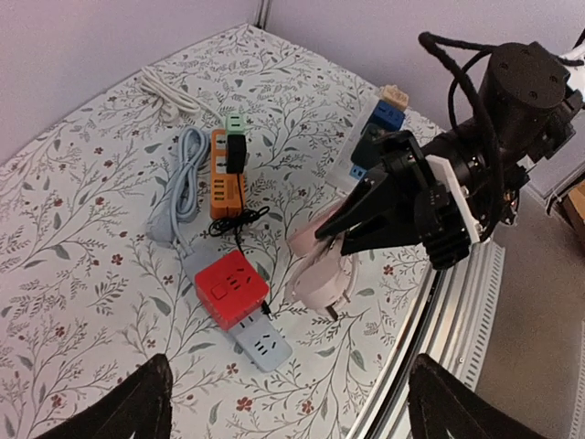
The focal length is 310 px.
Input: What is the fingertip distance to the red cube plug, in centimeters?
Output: 22.4 centimeters
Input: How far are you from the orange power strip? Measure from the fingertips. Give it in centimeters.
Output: 35.1 centimeters
